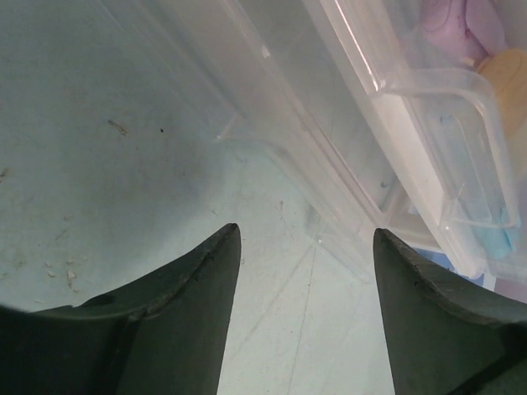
What is the Euclidean distance from the gripper fingertips to the purple highlighter, in millimeters?
=> 96mm
